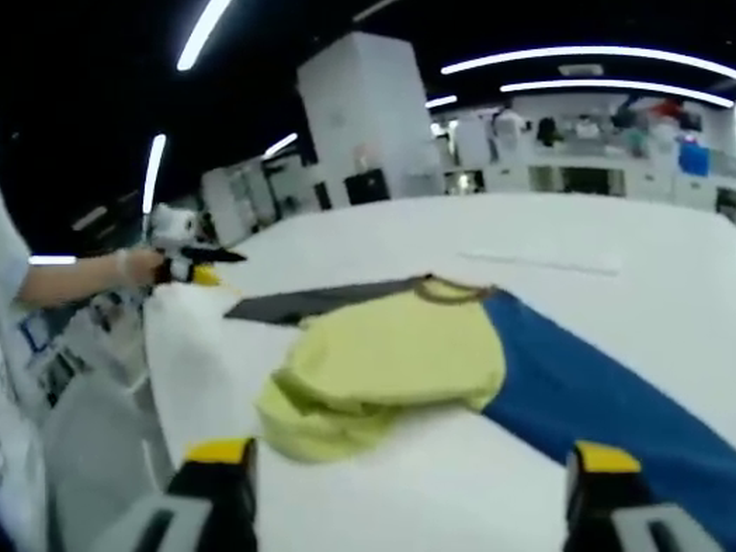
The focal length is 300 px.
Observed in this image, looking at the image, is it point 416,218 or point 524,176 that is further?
point 524,176

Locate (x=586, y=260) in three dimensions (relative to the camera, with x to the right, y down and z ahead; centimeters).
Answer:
(36.7, -3.6, 40.1)

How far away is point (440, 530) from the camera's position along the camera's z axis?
0.140m

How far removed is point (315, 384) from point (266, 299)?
0.433 meters

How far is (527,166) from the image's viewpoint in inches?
78.59

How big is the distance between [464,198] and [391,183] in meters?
1.877

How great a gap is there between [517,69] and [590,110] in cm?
174.1

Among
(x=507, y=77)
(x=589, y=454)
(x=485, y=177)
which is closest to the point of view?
(x=589, y=454)

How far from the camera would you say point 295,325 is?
19.16 inches

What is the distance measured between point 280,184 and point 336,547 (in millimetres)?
6624

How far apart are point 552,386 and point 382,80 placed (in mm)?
3237

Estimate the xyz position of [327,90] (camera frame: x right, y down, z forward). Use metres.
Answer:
(-0.505, -2.063, 2.792)

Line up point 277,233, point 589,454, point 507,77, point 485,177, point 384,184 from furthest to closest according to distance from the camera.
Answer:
point 507,77, point 384,184, point 485,177, point 277,233, point 589,454

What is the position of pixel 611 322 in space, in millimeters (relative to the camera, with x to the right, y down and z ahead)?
(286, 48, 258)

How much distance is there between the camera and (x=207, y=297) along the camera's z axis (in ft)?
2.814

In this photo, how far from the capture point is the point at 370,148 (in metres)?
2.790

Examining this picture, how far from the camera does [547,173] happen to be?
2.352 m

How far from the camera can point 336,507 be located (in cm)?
17.8

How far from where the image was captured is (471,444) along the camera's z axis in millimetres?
199

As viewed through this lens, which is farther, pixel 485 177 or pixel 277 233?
pixel 485 177

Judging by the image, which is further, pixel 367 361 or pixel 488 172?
pixel 488 172

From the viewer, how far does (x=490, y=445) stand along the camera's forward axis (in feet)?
0.626

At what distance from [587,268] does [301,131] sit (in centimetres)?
358.0
